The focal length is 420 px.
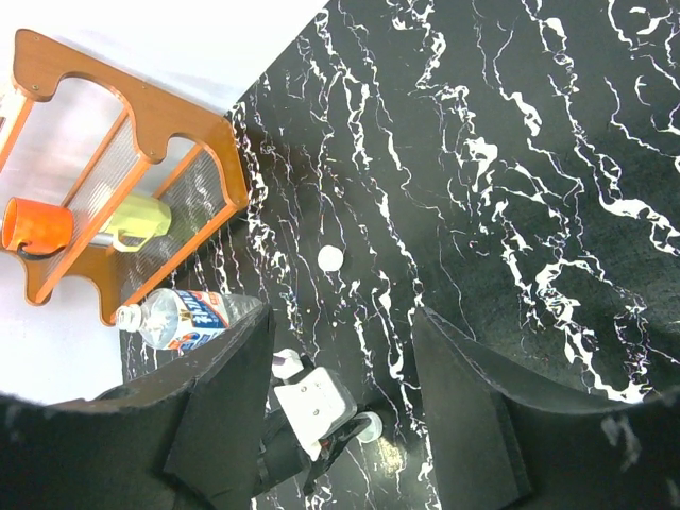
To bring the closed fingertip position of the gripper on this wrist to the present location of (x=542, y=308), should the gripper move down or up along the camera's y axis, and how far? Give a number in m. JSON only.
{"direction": "down", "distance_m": 0.024}

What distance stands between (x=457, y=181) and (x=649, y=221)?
17.3cm

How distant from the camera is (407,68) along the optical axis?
0.495 metres

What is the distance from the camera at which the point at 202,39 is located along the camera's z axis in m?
0.604

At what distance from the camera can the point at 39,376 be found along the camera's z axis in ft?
2.695

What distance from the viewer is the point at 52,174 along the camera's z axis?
756 mm

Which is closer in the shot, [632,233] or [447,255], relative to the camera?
[632,233]

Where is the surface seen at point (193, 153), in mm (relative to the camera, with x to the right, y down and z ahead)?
(-283, -200, 781)

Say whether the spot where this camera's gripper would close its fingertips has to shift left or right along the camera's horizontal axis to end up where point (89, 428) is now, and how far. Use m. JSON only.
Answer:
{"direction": "left", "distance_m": 0.026}

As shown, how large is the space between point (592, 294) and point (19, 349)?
3.231ft

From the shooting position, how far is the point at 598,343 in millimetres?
334

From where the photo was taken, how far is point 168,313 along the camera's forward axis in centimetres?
48.5

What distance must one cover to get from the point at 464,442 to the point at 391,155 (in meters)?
0.442

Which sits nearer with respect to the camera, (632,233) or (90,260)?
(632,233)

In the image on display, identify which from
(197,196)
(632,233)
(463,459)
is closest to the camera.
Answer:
(463,459)

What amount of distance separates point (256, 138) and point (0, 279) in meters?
0.635

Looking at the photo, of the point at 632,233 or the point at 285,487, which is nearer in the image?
the point at 632,233

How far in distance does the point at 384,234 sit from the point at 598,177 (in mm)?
221

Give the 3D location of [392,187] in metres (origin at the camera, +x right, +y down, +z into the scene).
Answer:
(0.057, -0.084, 0.487)

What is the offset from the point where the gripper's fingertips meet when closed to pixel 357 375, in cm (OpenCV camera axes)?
(1.7, 11.6, 33.5)

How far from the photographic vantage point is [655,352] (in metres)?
0.309

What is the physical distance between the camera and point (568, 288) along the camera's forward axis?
35.3cm

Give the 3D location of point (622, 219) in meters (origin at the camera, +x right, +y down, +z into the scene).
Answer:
(0.226, -0.033, 0.335)

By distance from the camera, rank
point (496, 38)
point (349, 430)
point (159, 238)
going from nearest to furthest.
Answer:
point (349, 430) < point (496, 38) < point (159, 238)

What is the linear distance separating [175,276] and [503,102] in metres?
0.632

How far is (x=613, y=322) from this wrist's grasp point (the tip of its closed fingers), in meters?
0.283

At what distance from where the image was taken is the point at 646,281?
31.8 cm
